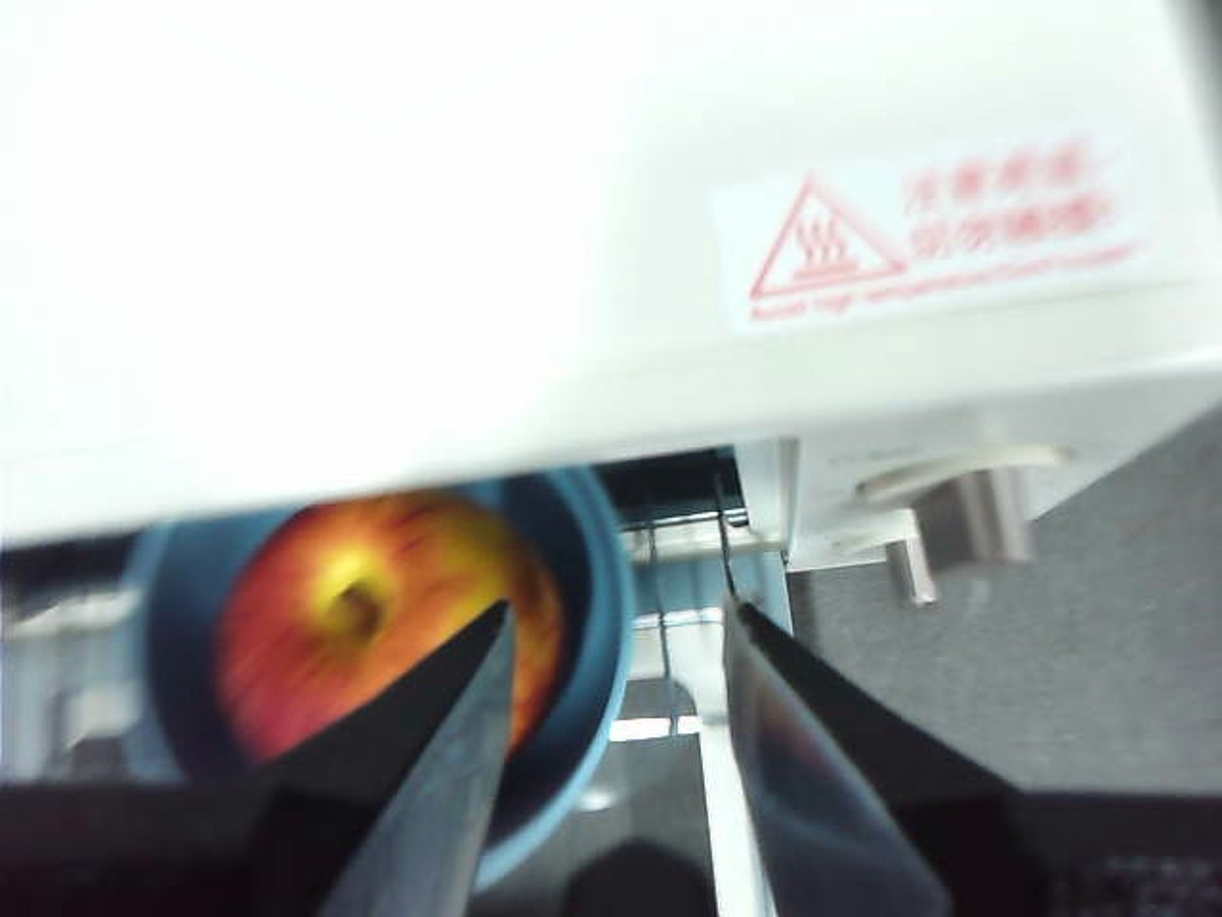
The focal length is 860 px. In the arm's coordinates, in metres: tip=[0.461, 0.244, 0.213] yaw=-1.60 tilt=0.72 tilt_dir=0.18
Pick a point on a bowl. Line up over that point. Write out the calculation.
Bowl: pixel (594, 595)
Where the gripper would land: (704, 689)
Error right in the picture: about -0.019 m
Error up in the picture: about 0.015 m
Picture right, in the arm's axes = (cos(yaw), sin(yaw)) = (cos(-1.60), sin(-1.60)) = (-0.029, -1.000)
Picture up, in the arm's axes = (-sin(yaw), cos(yaw)) = (1.000, -0.029)
Move = error right * picture right + error up * picture up = -0.019 * (-0.029, -1.000) + 0.015 * (1.000, -0.029) = (0.016, 0.019) m
New position = tip + move = (0.461, 0.244) + (0.016, 0.019) = (0.477, 0.263) m
Distance to move = sqrt(0.016^2 + 0.019^2) = 0.025 m
Already lined up (within 0.02 m)? 0.025 >= 0.02, so no
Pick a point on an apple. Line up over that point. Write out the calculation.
Apple: pixel (365, 612)
Where the gripper would land: (704, 689)
Error right in the picture: about -0.063 m
Error up in the picture: about 0.008 m
Picture right, in the arm's axes = (cos(yaw), sin(yaw)) = (cos(-1.60), sin(-1.60)) = (-0.029, -1.000)
Picture up, in the arm's axes = (-sin(yaw), cos(yaw)) = (1.000, -0.029)
Move = error right * picture right + error up * picture up = -0.063 * (-0.029, -1.000) + 0.008 * (1.000, -0.029) = (0.010, 0.063) m
New position = tip + move = (0.461, 0.244) + (0.010, 0.063) = (0.471, 0.307) m
Distance to move = sqrt(0.010^2 + 0.063^2) = 0.064 m
Already lined up (within 0.02 m)? 0.064 >= 0.02, so no
